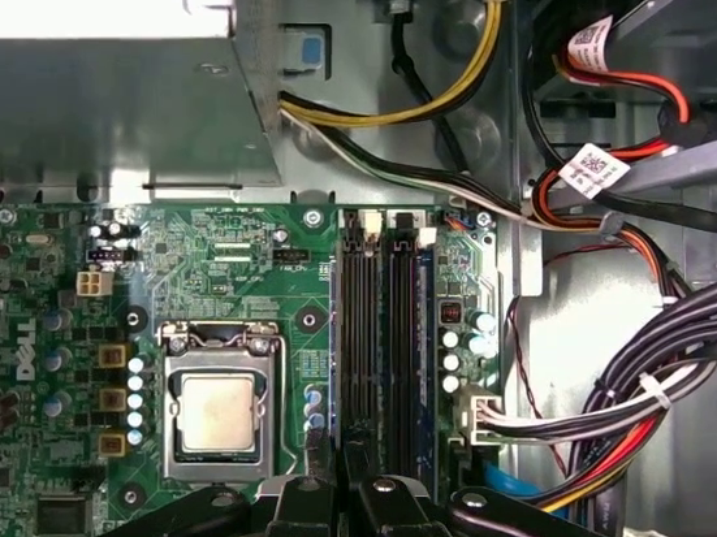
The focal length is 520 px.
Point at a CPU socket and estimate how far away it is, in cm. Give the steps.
Position in the image: (219, 431)
Edges: (164, 401), (275, 401)
Size in the image = 275 - 164 = 111 px
True size: about 4.6 cm
Depth = focal length * true size / size in the image = 520 * 4.6 / 111 = 21.5 cm
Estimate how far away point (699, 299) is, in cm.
16.4
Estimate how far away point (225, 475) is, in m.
0.21
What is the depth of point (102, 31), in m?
0.08
